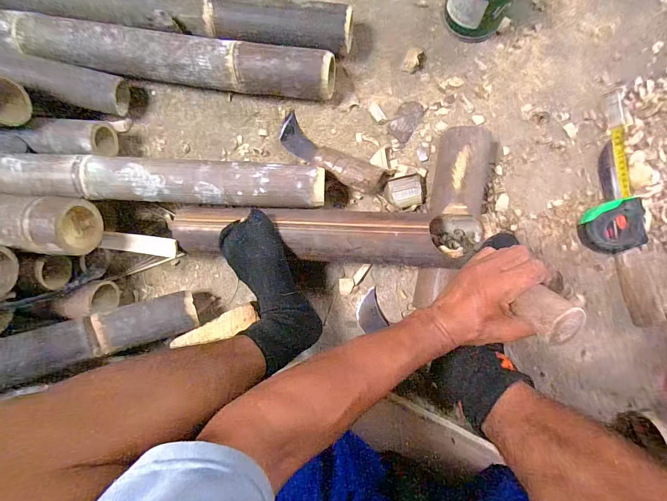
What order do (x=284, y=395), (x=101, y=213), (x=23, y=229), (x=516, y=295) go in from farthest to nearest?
(x=101, y=213), (x=23, y=229), (x=516, y=295), (x=284, y=395)

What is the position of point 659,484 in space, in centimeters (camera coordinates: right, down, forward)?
(20.8, 14.9, 21.2)

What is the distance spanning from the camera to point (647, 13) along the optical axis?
529mm

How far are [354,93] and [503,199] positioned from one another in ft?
1.01

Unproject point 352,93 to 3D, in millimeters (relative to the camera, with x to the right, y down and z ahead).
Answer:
(32, -266, 563)

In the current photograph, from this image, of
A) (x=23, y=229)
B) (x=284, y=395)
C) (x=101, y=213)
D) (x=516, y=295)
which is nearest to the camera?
(x=284, y=395)

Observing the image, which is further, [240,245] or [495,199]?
[495,199]

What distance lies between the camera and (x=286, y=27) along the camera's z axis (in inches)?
20.09

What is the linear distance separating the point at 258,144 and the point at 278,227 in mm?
184

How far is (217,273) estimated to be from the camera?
596mm

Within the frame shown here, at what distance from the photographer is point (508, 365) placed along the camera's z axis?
14.56 inches

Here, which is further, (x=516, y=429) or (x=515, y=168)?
(x=515, y=168)

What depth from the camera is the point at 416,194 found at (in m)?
0.55

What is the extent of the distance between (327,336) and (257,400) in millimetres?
302

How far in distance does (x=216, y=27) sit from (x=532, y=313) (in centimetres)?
58.7

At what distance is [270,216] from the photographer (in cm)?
48.3

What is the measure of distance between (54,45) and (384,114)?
21.10 inches

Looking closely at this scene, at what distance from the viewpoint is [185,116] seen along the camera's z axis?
58.4 centimetres

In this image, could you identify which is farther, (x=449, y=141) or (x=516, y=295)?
(x=449, y=141)

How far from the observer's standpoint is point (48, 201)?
1.527ft

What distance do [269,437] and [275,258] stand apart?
27.6cm

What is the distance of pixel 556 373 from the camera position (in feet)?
1.79

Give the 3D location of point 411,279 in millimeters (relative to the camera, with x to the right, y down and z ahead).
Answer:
(135, 49, 571)
